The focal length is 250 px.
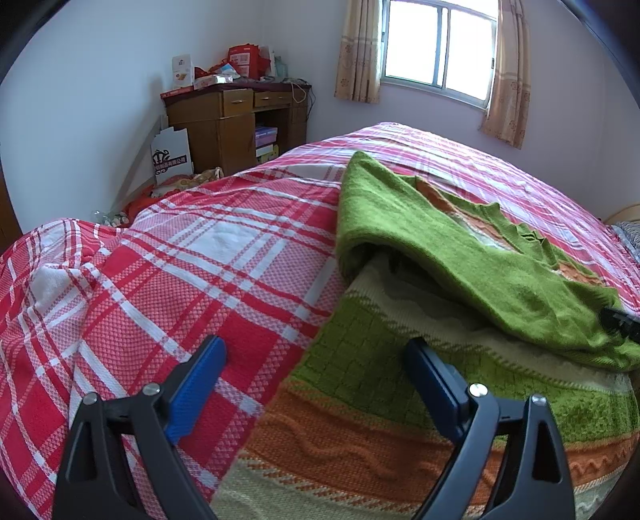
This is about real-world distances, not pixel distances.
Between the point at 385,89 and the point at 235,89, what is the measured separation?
4.085 ft

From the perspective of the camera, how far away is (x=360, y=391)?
0.09 metres

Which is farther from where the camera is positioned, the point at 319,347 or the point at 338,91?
the point at 338,91

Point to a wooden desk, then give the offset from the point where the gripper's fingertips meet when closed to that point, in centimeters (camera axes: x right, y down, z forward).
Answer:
(236, 120), offset (-45.9, -95.3, 109.6)

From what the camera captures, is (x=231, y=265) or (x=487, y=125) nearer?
(x=231, y=265)

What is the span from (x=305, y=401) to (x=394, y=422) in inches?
1.52

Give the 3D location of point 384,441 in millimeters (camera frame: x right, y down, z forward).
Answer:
(29, 68, 78)

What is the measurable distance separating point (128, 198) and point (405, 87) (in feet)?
7.38

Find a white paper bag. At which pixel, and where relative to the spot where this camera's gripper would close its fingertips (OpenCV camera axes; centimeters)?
(172, 156), offset (-91.7, -79.3, 115.5)

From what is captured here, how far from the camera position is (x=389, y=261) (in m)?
0.14

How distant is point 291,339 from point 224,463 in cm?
6.8

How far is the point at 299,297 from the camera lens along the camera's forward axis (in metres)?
0.13

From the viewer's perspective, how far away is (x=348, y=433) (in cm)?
8.0

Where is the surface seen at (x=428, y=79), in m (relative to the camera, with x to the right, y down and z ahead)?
(0.964, -1.601, 1.390)

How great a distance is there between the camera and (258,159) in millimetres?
1662

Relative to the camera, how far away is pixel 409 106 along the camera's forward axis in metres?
1.57

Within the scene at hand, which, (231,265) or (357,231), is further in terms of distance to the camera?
(231,265)

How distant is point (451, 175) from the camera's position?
371 millimetres

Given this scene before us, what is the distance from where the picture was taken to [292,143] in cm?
189.1

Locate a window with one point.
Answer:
(440, 44)
